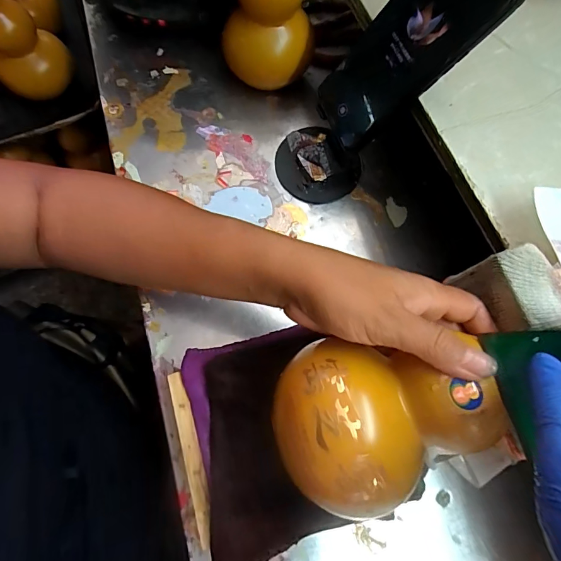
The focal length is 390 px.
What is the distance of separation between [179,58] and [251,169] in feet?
0.59

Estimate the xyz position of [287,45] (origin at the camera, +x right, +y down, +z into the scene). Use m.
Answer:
(0.008, -0.257, 0.398)

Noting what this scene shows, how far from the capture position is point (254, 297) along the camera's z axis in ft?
0.88

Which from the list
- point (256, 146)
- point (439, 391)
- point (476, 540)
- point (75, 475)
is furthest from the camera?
point (256, 146)

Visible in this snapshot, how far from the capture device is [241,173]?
410 mm

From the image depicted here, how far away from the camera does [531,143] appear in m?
0.29

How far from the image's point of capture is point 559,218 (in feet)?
0.84

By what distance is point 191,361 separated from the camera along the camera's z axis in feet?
1.05

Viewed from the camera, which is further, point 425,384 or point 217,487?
point 217,487

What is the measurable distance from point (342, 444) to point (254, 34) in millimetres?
374

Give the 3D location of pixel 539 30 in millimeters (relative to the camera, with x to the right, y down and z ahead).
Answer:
(223, -218, 322)

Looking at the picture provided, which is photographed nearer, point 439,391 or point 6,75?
point 439,391

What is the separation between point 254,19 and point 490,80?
0.736 ft

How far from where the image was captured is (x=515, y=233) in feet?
0.88

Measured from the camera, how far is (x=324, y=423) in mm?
222

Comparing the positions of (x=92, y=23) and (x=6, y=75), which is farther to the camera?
(x=6, y=75)

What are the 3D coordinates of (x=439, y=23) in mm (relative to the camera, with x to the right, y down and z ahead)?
(112, -184, 261)

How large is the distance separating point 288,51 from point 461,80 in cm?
19.3

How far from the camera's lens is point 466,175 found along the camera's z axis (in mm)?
284

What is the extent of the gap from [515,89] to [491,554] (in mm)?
370

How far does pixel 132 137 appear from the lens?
41.3 cm

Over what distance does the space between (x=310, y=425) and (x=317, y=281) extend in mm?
78

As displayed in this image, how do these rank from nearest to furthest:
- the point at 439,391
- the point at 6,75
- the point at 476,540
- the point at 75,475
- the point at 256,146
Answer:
the point at 439,391, the point at 75,475, the point at 476,540, the point at 256,146, the point at 6,75
